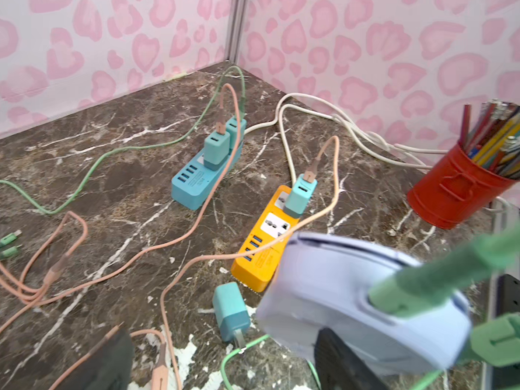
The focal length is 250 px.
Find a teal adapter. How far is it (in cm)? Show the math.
Position in the image: (228, 301)
Endpoints: (217, 321), (247, 311)
Span in pixels = sqrt((247 - 217)**2 + (321 - 311)**2) = 32 px
Actual span ~ 3.3 cm
Distance = focal length * actual span / span in pixels = 250 * 3.3 / 32 = 25.8 cm
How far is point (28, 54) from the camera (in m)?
0.408
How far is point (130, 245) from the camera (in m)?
0.327
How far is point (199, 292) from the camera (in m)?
0.303
